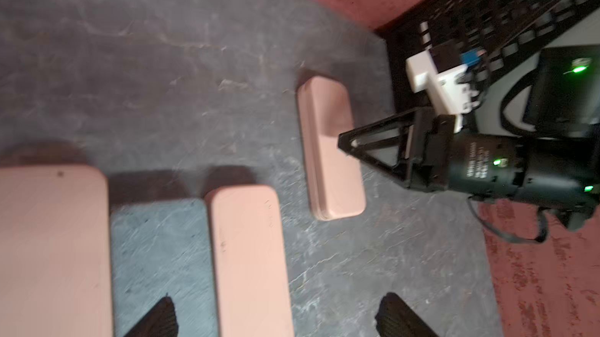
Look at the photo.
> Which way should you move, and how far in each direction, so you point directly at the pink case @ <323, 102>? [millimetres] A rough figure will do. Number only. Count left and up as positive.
[-57, 3]
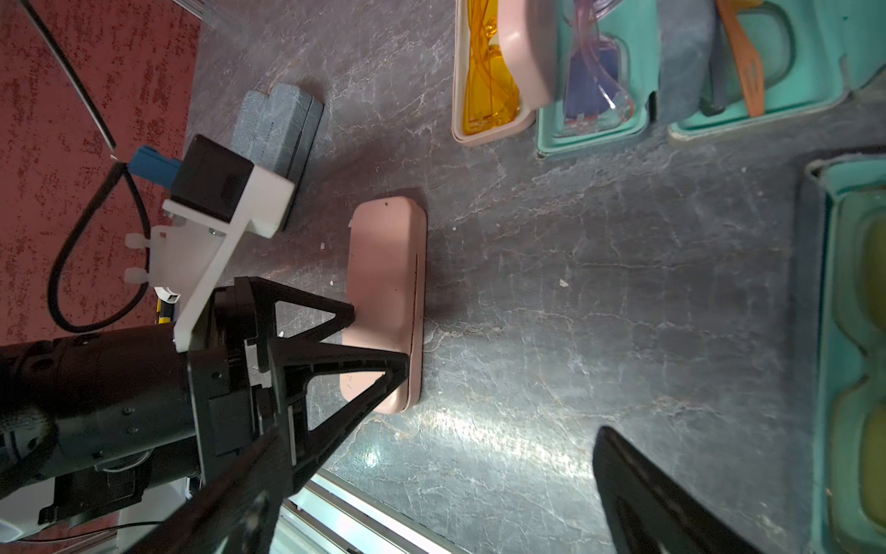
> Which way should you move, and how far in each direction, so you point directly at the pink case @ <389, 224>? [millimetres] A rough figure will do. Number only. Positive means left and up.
[42, 6]
